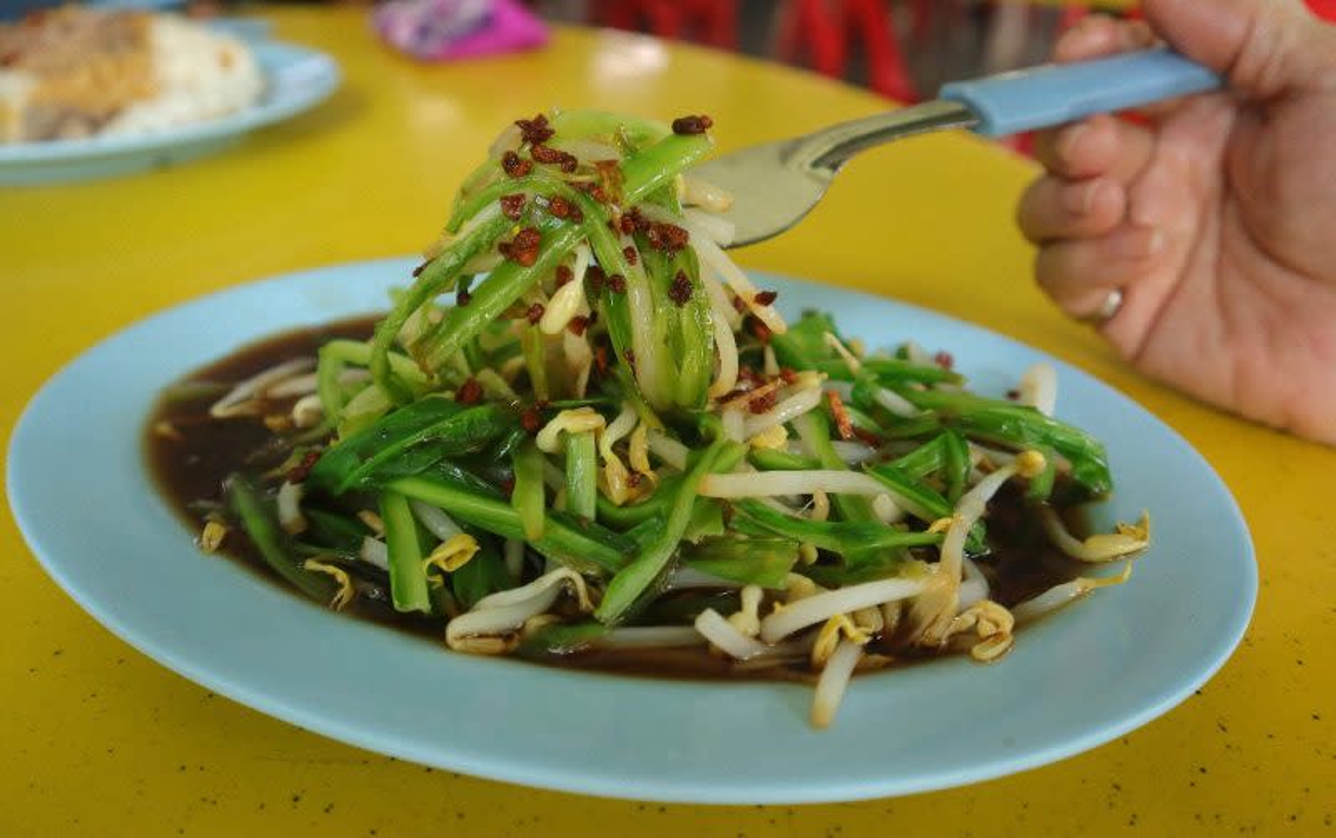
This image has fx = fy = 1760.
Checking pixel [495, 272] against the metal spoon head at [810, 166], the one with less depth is pixel [495, 272].
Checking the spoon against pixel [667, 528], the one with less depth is pixel [667, 528].
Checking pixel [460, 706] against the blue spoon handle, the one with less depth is pixel [460, 706].
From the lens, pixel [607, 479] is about 351 millimeters away.
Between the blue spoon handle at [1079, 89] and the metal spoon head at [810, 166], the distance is 75 millimeters.
